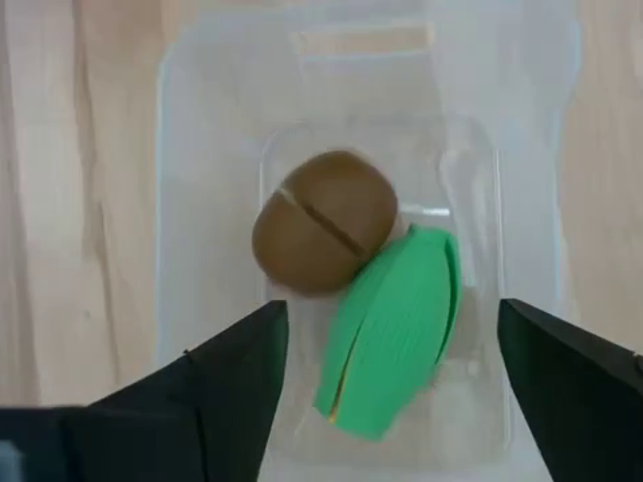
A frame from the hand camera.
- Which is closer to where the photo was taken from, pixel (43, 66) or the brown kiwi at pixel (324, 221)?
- The brown kiwi at pixel (324, 221)
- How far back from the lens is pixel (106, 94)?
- 0.251 metres
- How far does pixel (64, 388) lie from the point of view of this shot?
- 0.241 metres
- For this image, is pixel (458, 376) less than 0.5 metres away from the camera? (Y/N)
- Y
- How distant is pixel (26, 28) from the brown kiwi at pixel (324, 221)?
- 0.225 metres
